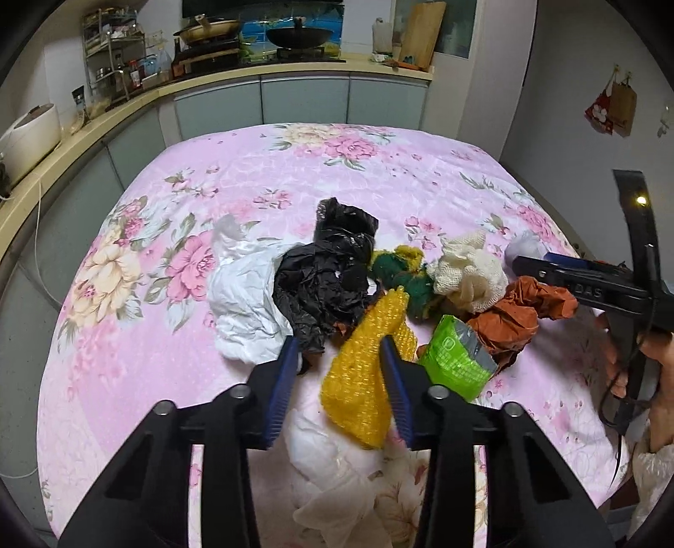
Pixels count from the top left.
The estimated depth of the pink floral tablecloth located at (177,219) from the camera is 238mm.
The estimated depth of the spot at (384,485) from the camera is 111mm.
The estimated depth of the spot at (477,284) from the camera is 131mm.
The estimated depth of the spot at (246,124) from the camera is 891mm.
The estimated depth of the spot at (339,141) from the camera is 360mm.
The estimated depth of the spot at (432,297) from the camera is 167mm.
